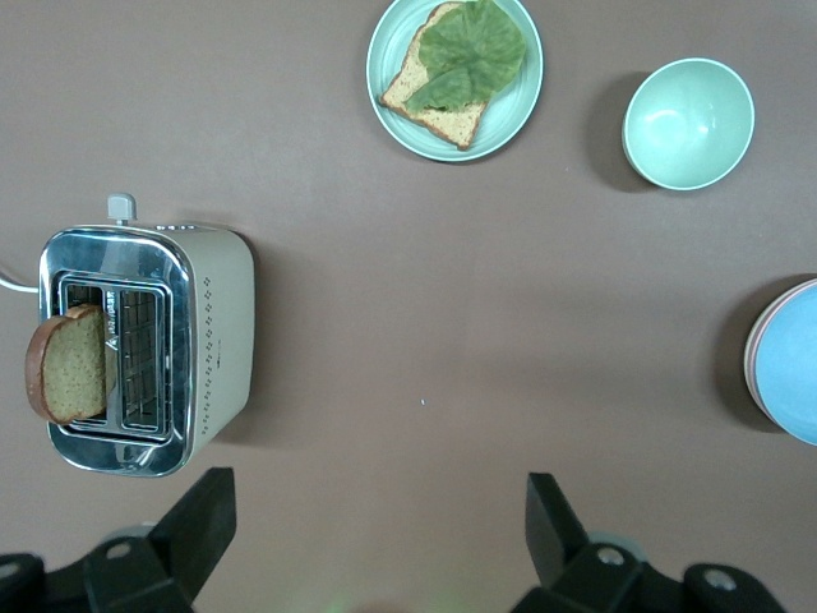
Say whether the toaster at x=171, y=286 is left of the gripper. Reply YES or NO.
YES
What forward advance puts the fingertips level with the toaster at x=171, y=286?
30.0 centimeters
